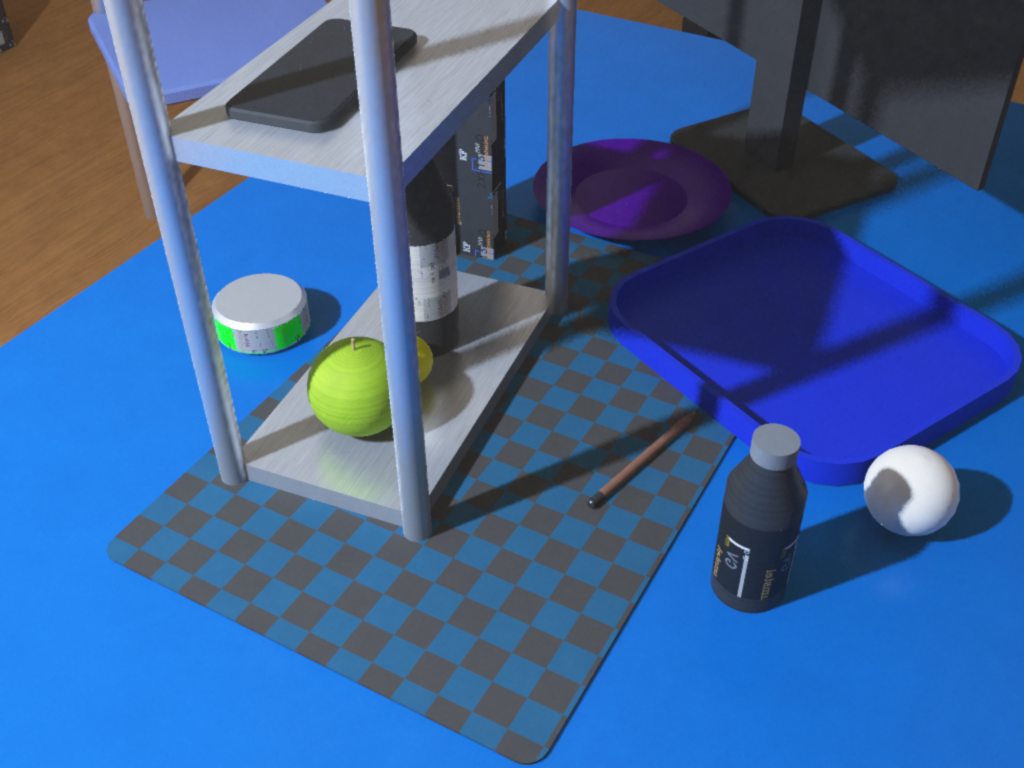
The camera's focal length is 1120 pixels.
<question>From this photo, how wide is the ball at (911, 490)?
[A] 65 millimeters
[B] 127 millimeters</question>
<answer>[A] 65 millimeters</answer>
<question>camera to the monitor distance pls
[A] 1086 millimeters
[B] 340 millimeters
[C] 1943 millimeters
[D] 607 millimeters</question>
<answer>[A] 1086 millimeters</answer>
